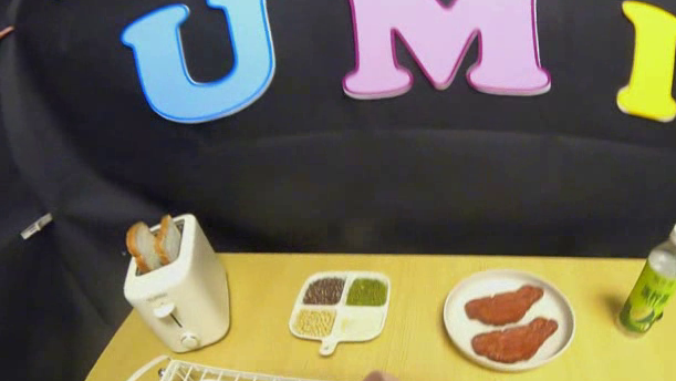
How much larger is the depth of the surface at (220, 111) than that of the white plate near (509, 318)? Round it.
Around 8 in.
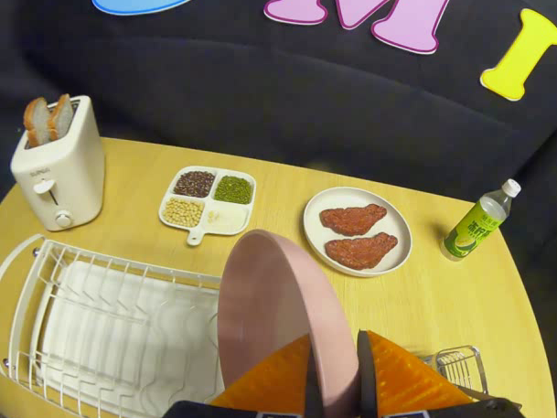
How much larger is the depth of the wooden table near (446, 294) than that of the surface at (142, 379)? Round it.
Around 7 in.
